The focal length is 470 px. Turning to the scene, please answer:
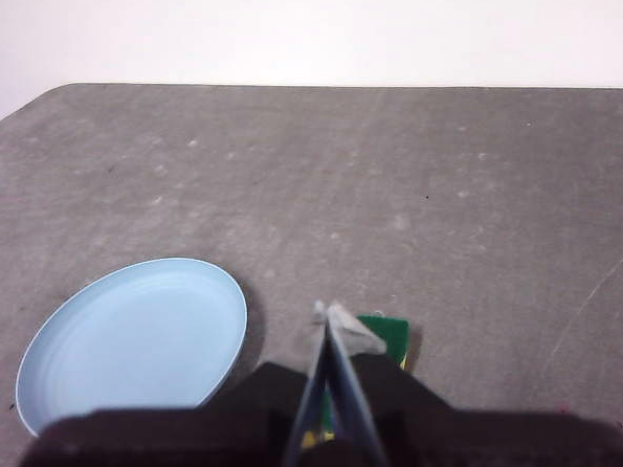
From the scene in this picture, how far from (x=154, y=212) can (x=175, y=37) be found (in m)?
0.402

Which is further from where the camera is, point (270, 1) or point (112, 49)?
point (112, 49)

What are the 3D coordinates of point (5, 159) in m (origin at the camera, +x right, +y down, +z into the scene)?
(-0.485, -0.118, 0.768)

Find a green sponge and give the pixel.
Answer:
[387,336]

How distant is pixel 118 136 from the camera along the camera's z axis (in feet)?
2.542

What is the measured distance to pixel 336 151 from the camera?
65.4 cm

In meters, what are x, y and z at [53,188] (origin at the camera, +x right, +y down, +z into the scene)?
(-0.362, -0.063, 0.680)

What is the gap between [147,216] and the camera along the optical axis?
0.601 metres

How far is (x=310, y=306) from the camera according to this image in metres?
0.454

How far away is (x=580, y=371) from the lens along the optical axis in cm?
36.5

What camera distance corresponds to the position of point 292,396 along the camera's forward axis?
0.084m

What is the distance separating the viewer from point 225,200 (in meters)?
0.603

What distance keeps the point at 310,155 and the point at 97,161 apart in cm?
32.7

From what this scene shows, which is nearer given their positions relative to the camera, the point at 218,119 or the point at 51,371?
the point at 51,371

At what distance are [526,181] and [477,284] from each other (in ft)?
0.573

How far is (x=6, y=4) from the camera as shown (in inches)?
35.33

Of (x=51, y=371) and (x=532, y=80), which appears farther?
(x=532, y=80)

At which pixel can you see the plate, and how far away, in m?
[136, 338], 0.452 m

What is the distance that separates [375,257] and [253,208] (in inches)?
6.83
